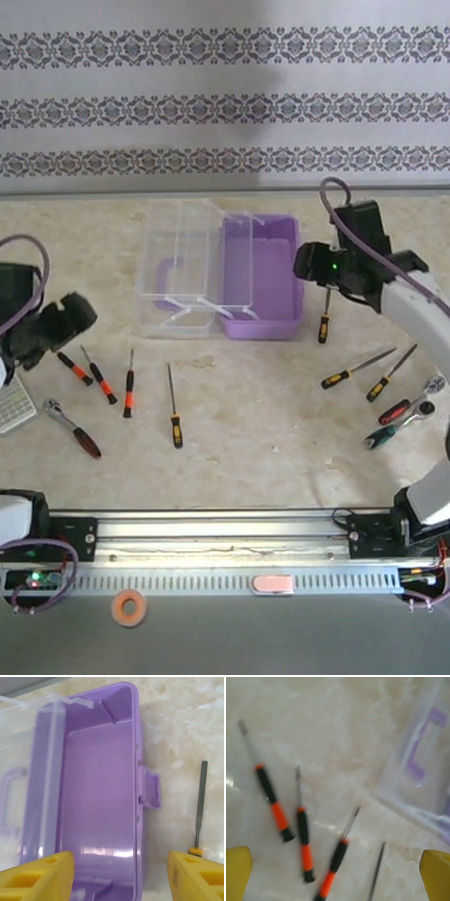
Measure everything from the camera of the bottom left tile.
nearer the camera? the grey-shafted screwdriver located at column 199, row 803 or the small lilac-purple plastic case located at column 96, row 817
Options: the small lilac-purple plastic case | the grey-shafted screwdriver
-> the grey-shafted screwdriver
What is the distance between the camera and the point at column 41, row 746?
Options: 26.2 centimeters | 49.4 centimeters
-> 26.2 centimeters
what is distance of the point at column 100, row 684 to the camera
Options: 34.0 centimeters | 4.3 centimeters | 8.6 centimeters | 17.1 centimeters
-> 34.0 centimeters
Report the point-to-point distance between the grey-shafted screwdriver located at column 199, row 803 and the small lilac-purple plastic case located at column 96, row 817.
Options: 30.5 centimeters | 10.2 centimeters | 14.7 centimeters | 21.2 centimeters
-> 14.7 centimeters
Compute the depth of the point at column 179, row 845 in camera coordinates.
Options: 23.2 centimeters | 39.8 centimeters
-> 23.2 centimeters
